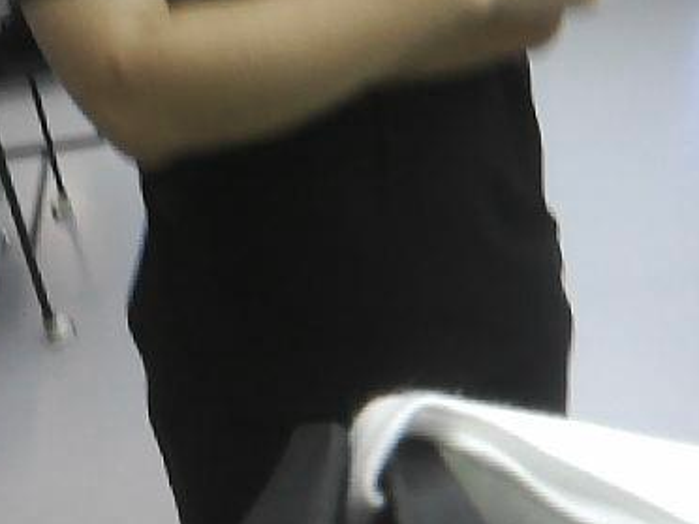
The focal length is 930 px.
Measure how far the surface at (619, 92) and the surface at (515, 271) are from each other.
A: 10 feet
B: 6 feet
A: 10 feet
Is the distance from the camera to the surface at (438, 102) smaller than the distance from the camera to the surface at (619, 92)?
A: Yes
B: No
A: Yes
Please estimate how far the surface at (102, 457) lies from the surface at (604, 348).
A: 4 feet
B: 3 feet
A: 4 feet
Estimate, in the real 3D scene, the distance from the surface at (314, 53) to the surface at (658, 70).
A: 24 feet
B: 17 feet
C: 12 feet
C: 12 feet
How far does the surface at (604, 348) lie from the point of view of this shot?
A: 23 feet
B: 7 feet
C: 10 feet
D: 15 feet
B: 7 feet
